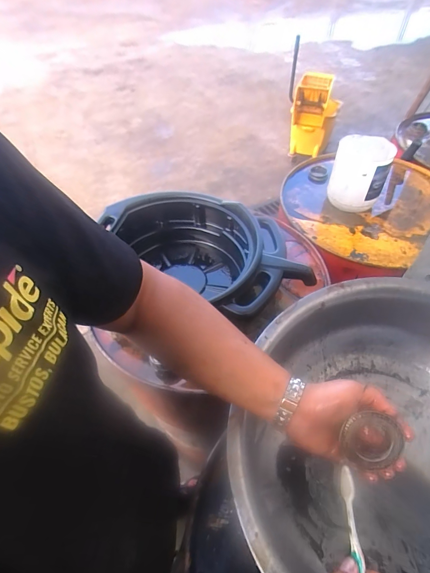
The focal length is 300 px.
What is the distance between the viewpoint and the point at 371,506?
41.3 centimetres

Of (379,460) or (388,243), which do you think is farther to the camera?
(388,243)

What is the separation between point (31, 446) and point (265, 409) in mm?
240

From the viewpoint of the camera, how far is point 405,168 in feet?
3.44

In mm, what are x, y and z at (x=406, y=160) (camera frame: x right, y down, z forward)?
(673, -431, 1069)

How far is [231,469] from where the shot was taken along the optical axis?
362 millimetres

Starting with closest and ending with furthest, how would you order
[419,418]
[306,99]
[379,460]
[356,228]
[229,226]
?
[379,460], [419,418], [229,226], [356,228], [306,99]

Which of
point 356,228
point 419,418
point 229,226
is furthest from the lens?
point 356,228

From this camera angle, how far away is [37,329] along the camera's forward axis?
20.3cm

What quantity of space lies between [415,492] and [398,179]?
0.98 meters

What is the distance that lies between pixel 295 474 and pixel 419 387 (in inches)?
11.17

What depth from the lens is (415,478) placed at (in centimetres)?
43.4

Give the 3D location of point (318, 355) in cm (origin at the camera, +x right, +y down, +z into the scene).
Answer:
(20.4, 13.6, 56.2)

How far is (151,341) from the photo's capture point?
38.7cm

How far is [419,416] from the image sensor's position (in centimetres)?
48.6

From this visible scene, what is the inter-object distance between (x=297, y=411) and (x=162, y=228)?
63.6 centimetres

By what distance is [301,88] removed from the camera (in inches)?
83.94

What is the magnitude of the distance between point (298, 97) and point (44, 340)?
2483 millimetres

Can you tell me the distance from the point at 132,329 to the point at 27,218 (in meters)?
0.20

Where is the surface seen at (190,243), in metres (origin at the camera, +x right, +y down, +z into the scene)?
(-0.060, -0.106, 0.846)

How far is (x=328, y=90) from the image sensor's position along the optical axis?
2.13 m

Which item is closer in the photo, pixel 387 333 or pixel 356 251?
pixel 387 333

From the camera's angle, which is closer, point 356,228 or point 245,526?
point 245,526
